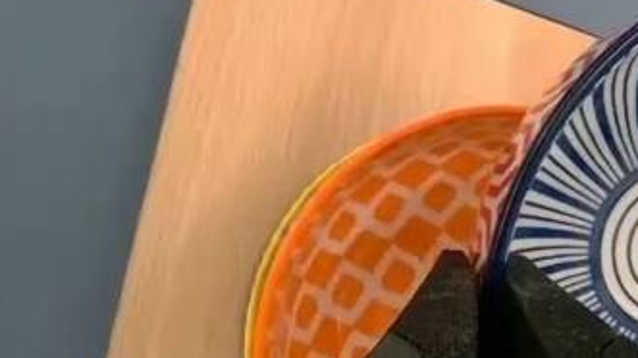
Query: Can you tell if the light-wood shelf seen at <292, 76> is more than 0.4 meters away from the camera? True or false?
Result: false
Query: What's the range from the camera to pixel <409, 77>?
Result: 0.241 meters
Query: What's nearer the camera in this picture, pixel <502, 287> or pixel <145, 172>?
Result: pixel <502, 287>
